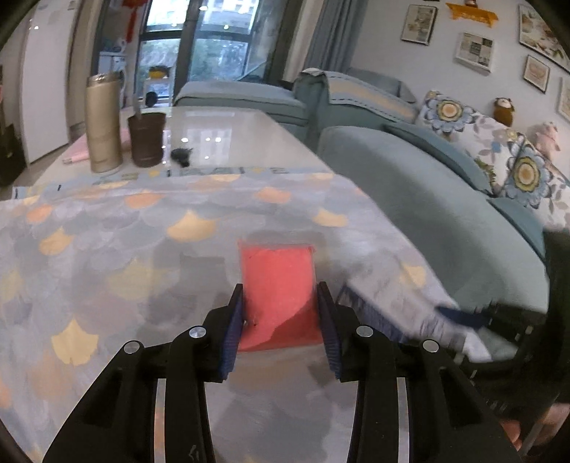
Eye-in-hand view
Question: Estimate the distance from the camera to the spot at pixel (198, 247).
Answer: 0.225 m.

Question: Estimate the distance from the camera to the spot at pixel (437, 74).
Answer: 1.039 m.

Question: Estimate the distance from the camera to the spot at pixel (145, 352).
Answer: 0.062 m.

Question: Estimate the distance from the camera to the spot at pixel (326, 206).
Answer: 0.346 m.

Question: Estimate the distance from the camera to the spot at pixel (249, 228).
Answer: 0.268 m.

